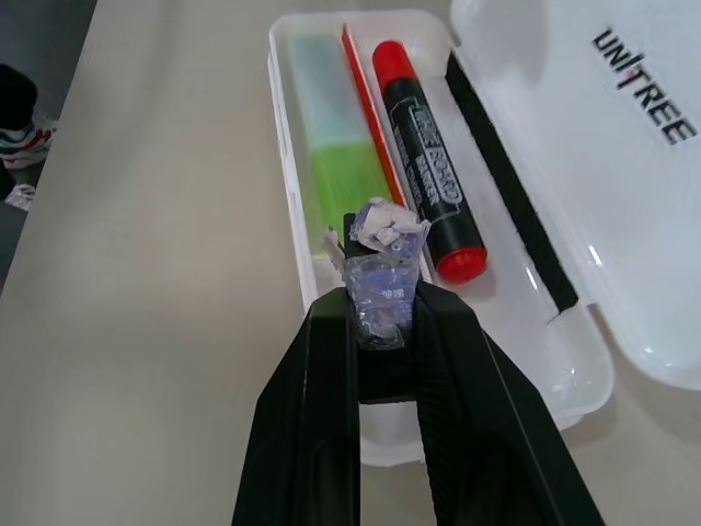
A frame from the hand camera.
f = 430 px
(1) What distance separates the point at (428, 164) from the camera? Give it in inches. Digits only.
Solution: 6.6
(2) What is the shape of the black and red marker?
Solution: The marker is cylindrical.
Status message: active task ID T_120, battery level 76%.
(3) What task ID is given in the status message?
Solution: T_120
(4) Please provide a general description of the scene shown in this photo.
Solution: A black gripper holds a small, crumpled piece of purple and white material above an open white plastic case on a pale tabletop. The case contains a black marker with red ends, a light blue and green object, and a thin red item. Part of a person wearing sneakers is visible at the left edge.
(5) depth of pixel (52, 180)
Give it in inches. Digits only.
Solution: 6.9
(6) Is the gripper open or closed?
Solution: The gripper is closed around a small crumpled item.
